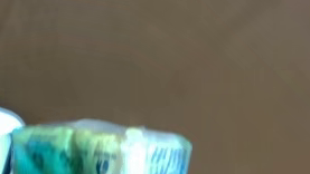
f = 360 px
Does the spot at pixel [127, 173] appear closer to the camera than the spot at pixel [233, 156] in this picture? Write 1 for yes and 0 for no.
1
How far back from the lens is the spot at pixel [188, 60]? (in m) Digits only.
0.288
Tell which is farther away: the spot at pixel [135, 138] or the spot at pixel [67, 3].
spot at pixel [67, 3]
